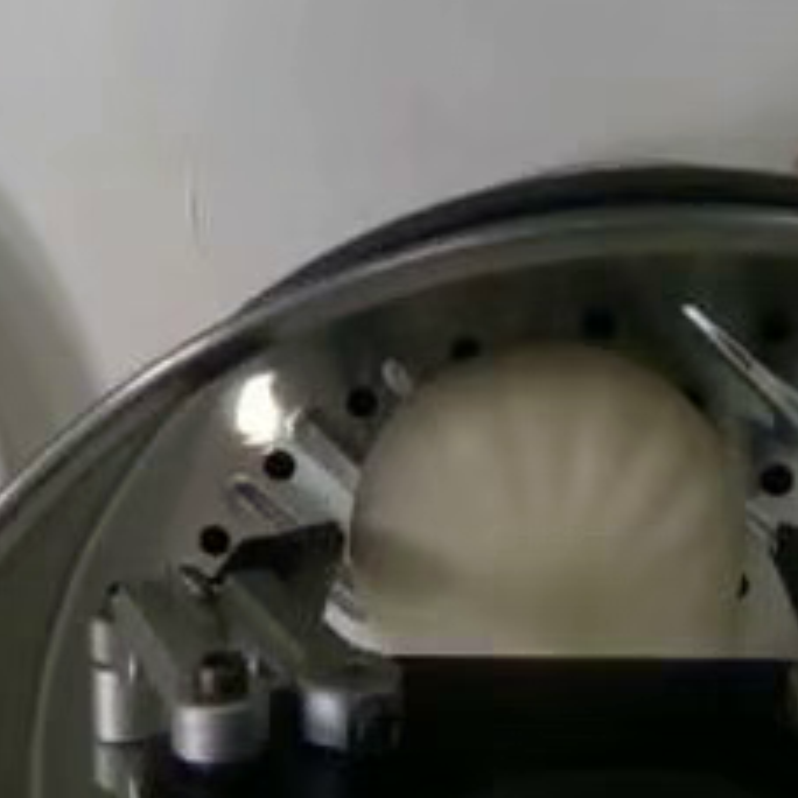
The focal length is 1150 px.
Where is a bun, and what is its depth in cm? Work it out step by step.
Pixel: (540, 495)
Endpoints: (358, 500), (743, 500)
Size in the image = 743 - 358 = 385 px
Actual size ≈ 7.9 cm
Distance from the camera = focal length · actual size / size in the image = 1150 · 7.9 / 385 = 23.6 cm
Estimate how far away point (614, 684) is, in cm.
16.3
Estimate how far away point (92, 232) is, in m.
0.390
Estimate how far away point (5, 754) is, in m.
0.236
